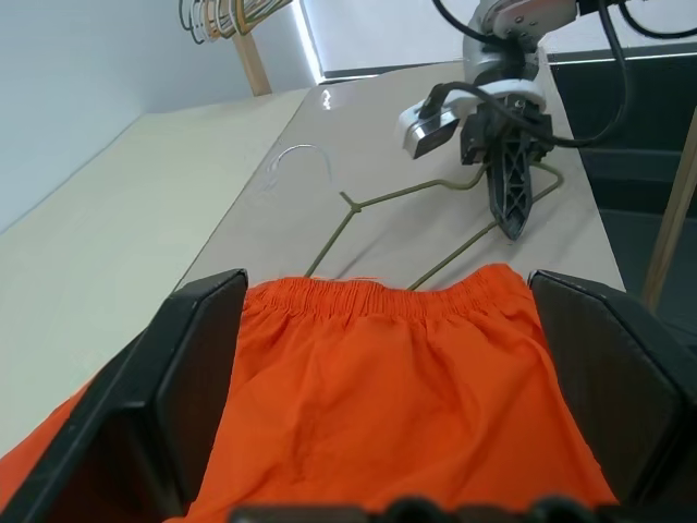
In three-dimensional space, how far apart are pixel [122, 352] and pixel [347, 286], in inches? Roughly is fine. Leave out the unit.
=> 11
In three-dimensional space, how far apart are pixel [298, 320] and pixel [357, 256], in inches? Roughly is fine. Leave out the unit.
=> 4
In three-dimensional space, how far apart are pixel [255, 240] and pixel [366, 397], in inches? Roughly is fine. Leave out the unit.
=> 10
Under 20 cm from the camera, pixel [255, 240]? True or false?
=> False
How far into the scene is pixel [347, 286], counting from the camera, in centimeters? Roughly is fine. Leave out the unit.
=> 34
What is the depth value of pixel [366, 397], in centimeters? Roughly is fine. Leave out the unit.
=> 27
